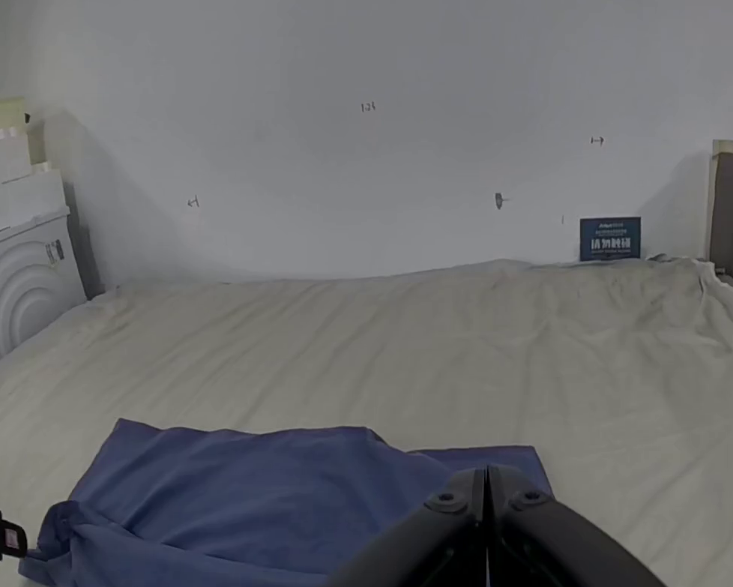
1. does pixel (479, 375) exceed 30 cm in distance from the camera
Yes
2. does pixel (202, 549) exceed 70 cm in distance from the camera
No
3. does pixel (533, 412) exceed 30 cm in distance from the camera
Yes
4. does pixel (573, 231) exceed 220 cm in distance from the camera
No
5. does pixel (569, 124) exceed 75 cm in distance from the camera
Yes
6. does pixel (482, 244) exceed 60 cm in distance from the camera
Yes
